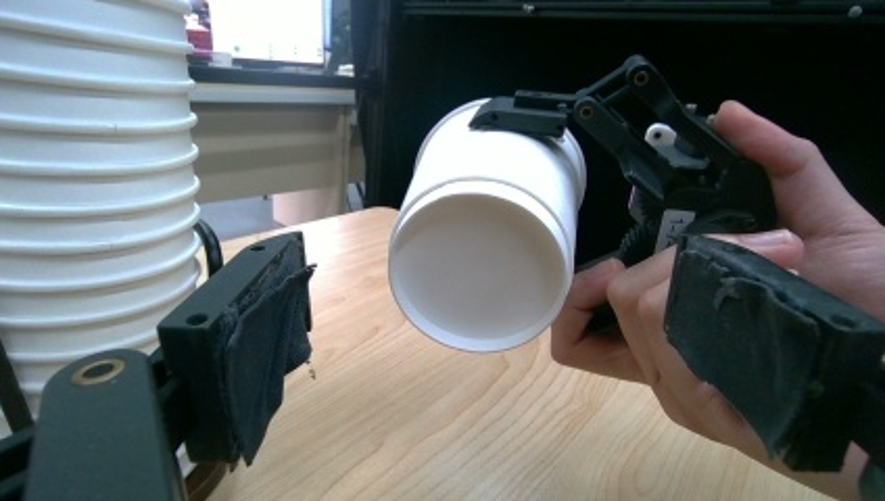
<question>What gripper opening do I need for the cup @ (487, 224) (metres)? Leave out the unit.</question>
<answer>0.056</answer>
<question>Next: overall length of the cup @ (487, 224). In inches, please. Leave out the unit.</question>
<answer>3.3</answer>
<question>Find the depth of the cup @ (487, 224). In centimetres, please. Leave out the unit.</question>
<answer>13.7</answer>
